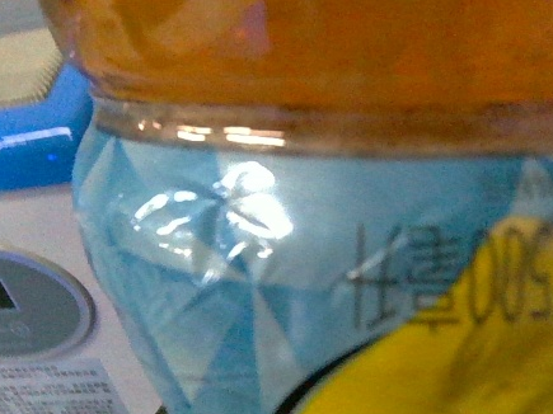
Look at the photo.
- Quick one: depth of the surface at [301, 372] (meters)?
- 0.080 m
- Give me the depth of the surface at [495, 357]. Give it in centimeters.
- 9.2 cm
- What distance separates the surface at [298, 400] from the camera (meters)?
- 0.074 m
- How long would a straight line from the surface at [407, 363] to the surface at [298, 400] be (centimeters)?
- 2.0 cm
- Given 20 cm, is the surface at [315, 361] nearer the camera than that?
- yes
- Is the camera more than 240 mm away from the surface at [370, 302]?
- no
